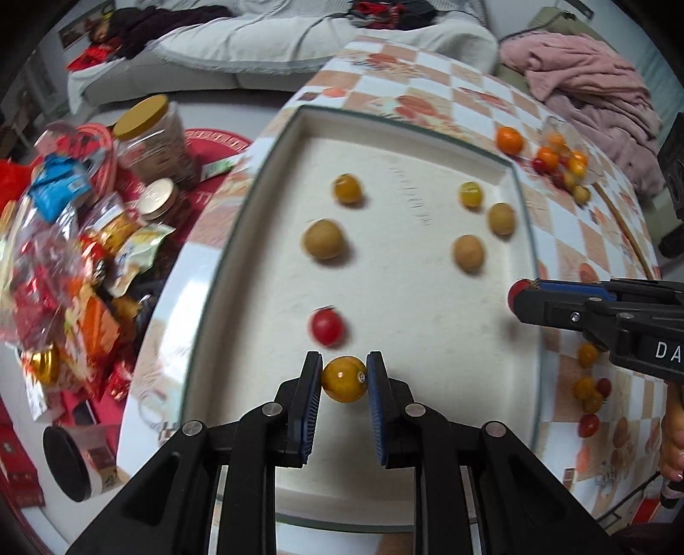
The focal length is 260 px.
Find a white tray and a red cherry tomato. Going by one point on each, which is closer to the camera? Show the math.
White tray: at (445, 332), depth ~ 16.5 cm
Red cherry tomato: at (326, 324), depth ~ 14.2 cm
Depths: 14.2 < 16.5
Answer: red cherry tomato
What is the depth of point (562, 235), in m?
0.218
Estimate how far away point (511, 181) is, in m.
0.197
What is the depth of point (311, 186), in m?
0.194
